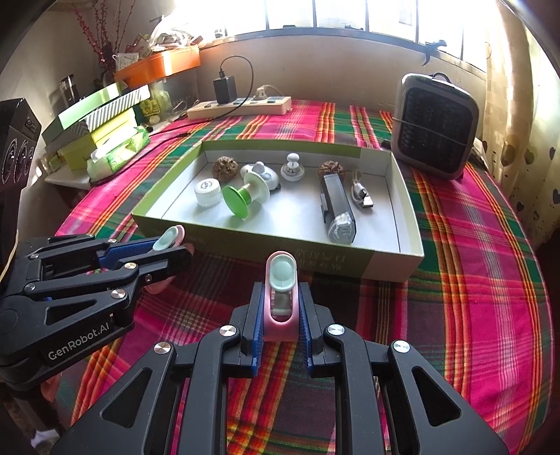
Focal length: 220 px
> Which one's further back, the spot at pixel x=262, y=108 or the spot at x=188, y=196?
The spot at pixel x=262, y=108
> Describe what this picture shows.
A table with a striped, mostly red cloth holds an open green-and-white box of small items, with black mechanical arms in the foreground and windows behind.
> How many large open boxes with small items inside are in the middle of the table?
One
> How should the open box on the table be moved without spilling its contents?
Hold it by two opposite sides and keep it level while lifting.
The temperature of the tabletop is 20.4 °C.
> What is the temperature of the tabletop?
20.4 °C
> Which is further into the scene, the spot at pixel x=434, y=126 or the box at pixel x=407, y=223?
The spot at pixel x=434, y=126
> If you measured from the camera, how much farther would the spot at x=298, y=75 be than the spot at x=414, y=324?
35.8 centimeters
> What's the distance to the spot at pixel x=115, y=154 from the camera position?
29.7 centimeters
